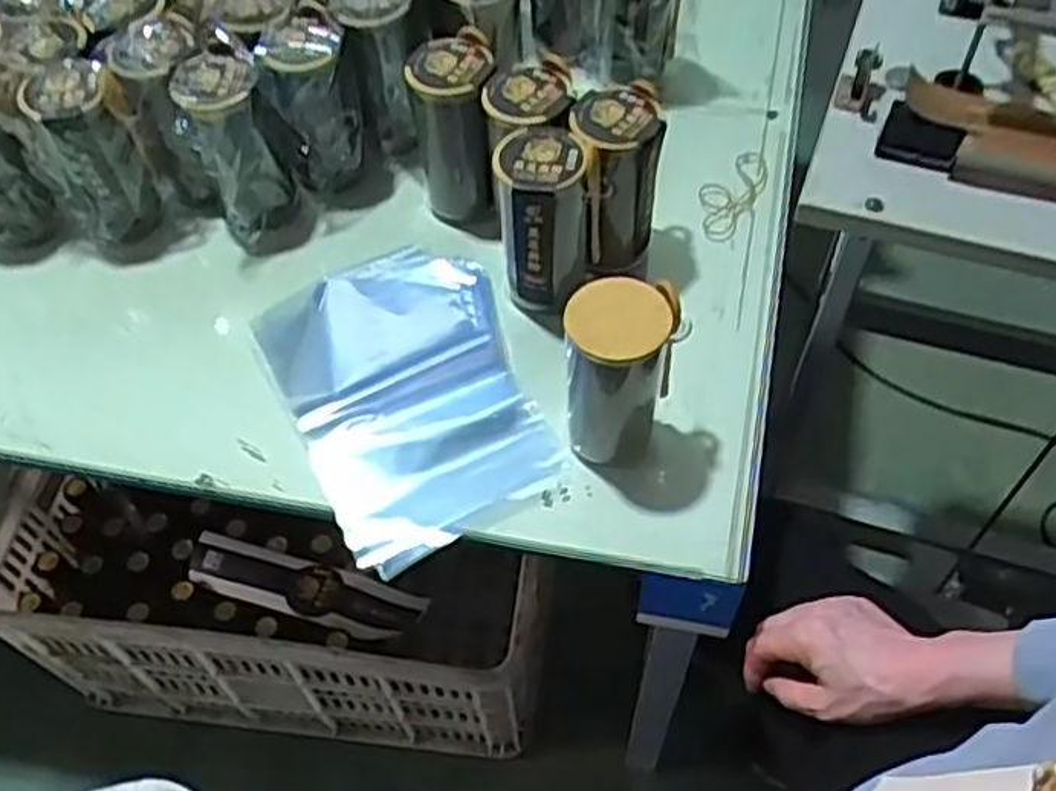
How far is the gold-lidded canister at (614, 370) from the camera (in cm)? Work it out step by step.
Opposite edges: (621, 276), (621, 462)
Real span: about 13.1 cm
Span in the image = 462 - 276 = 186 px
Focal length: about 960 px
Distance from the camera = focal length * real span / span in the image = 960 * 13.1 / 186 = 67.6 cm
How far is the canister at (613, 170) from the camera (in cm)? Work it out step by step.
Opposite edges: (618, 87), (618, 274)
Real span: about 14.4 cm
Span in the image = 274 - 87 = 187 px
Distance from the camera = focal length * real span / span in the image = 960 * 14.4 / 187 = 73.9 cm
